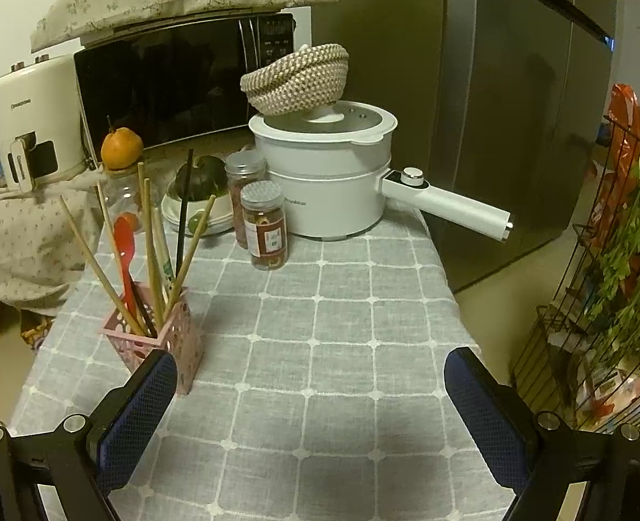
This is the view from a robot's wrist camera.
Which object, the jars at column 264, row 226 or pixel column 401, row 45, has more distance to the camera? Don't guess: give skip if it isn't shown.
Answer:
pixel column 401, row 45
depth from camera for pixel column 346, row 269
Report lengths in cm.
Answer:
48.7
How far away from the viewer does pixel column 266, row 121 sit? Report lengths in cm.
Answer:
49.6
